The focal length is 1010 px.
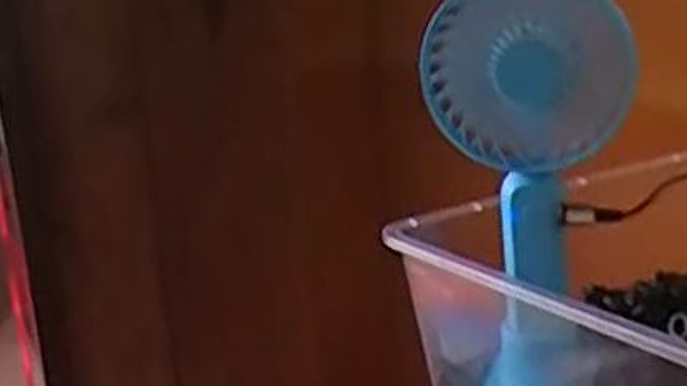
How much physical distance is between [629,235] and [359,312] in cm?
101.1

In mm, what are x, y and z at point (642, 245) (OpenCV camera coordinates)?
(198, 35, 683)

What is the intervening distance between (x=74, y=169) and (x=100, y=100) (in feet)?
0.322

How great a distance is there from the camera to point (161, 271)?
4.545ft

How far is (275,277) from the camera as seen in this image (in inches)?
60.78

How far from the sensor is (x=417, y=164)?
162.9 centimetres

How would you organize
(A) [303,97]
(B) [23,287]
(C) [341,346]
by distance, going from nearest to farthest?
(B) [23,287] < (A) [303,97] < (C) [341,346]

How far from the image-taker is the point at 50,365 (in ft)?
4.426

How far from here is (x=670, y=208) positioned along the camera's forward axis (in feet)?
2.230

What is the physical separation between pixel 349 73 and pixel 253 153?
0.189m

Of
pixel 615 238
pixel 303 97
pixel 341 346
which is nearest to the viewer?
pixel 615 238

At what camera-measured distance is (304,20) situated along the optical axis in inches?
54.24

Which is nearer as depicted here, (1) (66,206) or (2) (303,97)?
(1) (66,206)

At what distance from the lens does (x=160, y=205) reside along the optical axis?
1.346 meters

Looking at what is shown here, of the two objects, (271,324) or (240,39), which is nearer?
(240,39)

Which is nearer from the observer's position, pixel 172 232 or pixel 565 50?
pixel 565 50

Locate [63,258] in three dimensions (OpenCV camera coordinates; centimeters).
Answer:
(-36.1, 8.4, 129.0)

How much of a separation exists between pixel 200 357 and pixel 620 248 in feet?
3.094

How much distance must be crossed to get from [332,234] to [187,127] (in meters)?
0.344

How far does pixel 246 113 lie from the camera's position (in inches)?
54.38

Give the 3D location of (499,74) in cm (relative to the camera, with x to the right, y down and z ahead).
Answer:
(7.7, -5.8, 50.2)

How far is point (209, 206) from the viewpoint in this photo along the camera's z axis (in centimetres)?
139.6

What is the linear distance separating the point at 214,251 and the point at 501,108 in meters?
0.970
